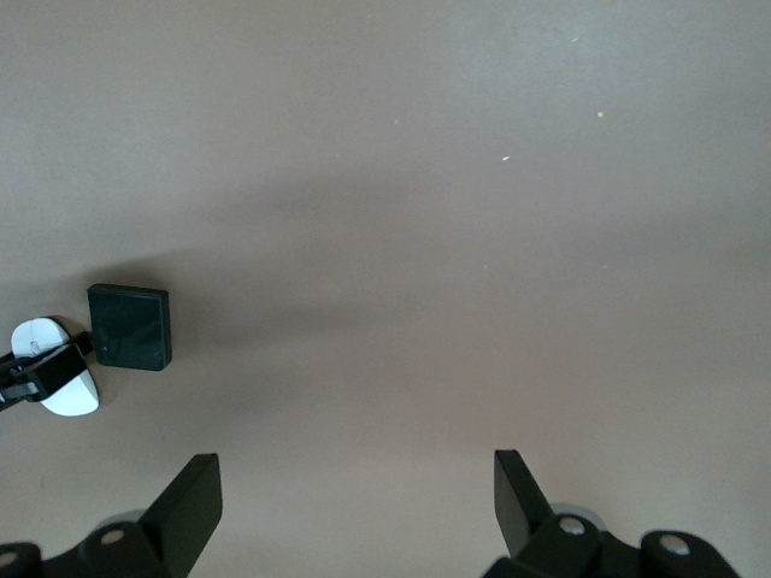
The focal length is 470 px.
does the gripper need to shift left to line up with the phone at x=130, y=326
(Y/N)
Y
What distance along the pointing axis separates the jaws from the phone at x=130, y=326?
0.292 m
